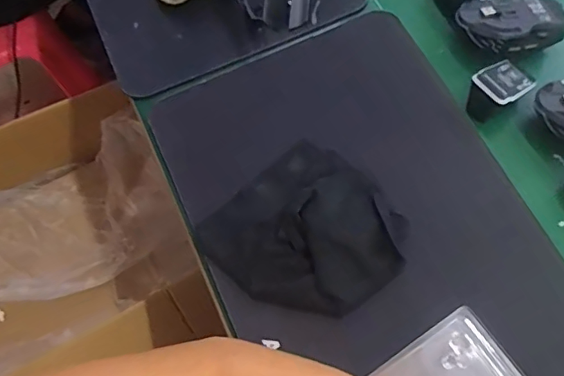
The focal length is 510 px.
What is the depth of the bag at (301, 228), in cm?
48.0
